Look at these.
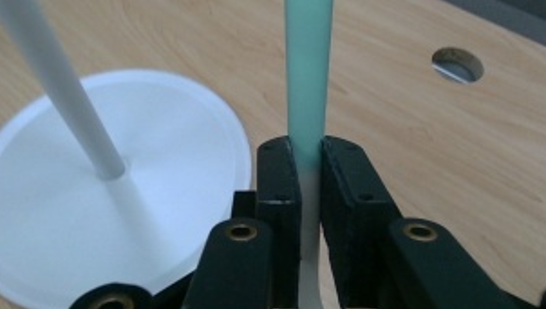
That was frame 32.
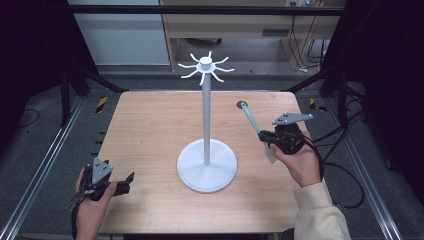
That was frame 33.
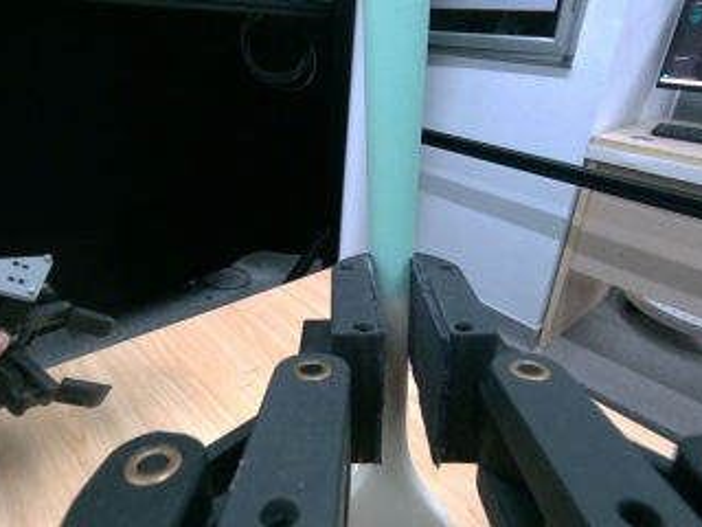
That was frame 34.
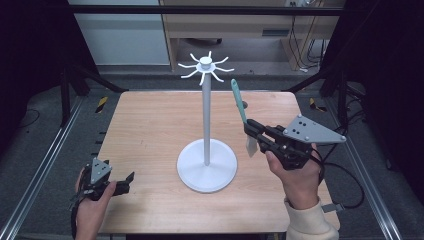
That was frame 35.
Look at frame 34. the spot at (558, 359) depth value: 1622 millimeters.
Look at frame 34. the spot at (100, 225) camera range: 1407 millimeters.
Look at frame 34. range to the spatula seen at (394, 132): 85 millimeters.
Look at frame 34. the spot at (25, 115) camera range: 1169 millimeters.
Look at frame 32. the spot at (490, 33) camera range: 408 millimeters.
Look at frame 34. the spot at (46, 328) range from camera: 465 millimeters.
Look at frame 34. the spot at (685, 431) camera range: 1350 millimeters.
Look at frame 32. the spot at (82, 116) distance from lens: 232 millimeters.
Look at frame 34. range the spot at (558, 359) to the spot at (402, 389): 1679 millimeters.
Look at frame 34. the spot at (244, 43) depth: 1461 millimeters.
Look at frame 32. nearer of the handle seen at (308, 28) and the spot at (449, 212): The handle seen at (308, 28).
